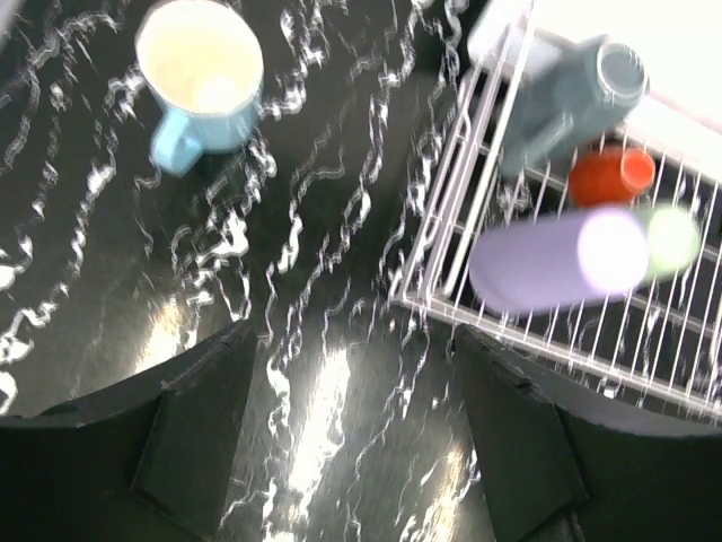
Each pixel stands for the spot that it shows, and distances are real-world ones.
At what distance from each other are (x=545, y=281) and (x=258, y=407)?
270mm

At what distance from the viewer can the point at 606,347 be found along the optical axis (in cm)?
49.7

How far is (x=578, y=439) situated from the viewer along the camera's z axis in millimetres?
69

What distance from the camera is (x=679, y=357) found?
0.521 m

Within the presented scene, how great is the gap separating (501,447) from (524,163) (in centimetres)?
32.8

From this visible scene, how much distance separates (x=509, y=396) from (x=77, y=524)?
0.271 feet

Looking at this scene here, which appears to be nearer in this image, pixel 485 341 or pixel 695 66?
pixel 485 341

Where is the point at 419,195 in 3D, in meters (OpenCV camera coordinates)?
(0.058, -0.082, 0.456)

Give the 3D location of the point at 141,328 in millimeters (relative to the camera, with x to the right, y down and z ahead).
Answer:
(-194, 46, 384)

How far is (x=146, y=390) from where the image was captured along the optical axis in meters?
0.085

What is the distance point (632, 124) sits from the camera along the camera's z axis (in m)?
0.485

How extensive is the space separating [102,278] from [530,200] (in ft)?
1.430

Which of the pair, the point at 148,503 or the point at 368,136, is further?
the point at 368,136

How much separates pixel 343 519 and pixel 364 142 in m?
0.368

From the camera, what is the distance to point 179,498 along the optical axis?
0.286ft

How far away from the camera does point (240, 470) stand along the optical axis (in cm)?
39.5

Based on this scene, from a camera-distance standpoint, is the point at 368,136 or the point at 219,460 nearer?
the point at 219,460

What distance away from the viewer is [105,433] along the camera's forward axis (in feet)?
0.201

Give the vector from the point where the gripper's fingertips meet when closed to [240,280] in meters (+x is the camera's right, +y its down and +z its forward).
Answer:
(-0.111, -0.014, 0.257)

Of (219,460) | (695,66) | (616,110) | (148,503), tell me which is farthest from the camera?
(695,66)

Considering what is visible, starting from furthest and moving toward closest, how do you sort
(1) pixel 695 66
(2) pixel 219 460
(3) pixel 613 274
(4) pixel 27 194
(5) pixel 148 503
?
(1) pixel 695 66
(4) pixel 27 194
(3) pixel 613 274
(2) pixel 219 460
(5) pixel 148 503

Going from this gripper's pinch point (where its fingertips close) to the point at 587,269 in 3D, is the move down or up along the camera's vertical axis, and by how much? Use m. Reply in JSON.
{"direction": "up", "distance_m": 0.023}

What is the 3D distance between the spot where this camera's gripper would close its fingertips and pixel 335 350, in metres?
0.280

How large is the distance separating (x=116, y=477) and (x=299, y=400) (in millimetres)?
359

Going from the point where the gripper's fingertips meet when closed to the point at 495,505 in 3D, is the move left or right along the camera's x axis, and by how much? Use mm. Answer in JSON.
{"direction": "right", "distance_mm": 35}

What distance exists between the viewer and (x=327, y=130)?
438 millimetres

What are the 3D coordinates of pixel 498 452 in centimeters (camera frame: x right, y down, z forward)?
(3.3, 4.3, 10.6)
